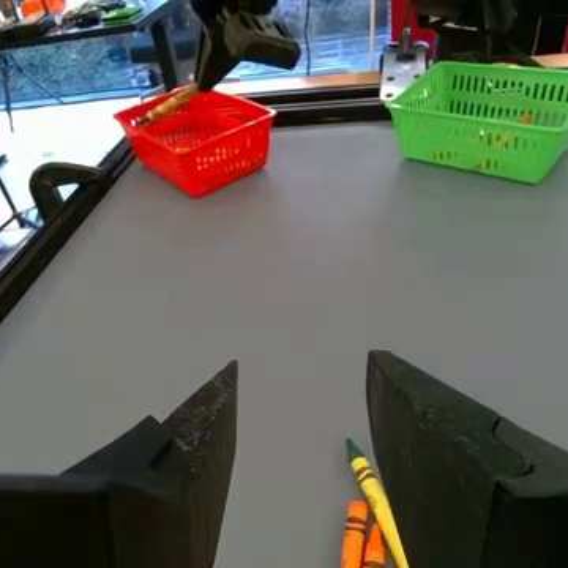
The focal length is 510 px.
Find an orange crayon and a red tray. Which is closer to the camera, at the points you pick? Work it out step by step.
Orange crayon: pixel (354, 538), depth ≈ 22.2 cm
Red tray: pixel (202, 144), depth ≈ 46.6 cm
Compare the depths: 22.2 < 46.6
Closer: orange crayon
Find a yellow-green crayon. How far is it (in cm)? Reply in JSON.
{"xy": [363, 474], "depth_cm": 24.6}
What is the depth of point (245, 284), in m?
0.38
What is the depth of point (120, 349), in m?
0.35
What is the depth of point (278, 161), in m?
0.53
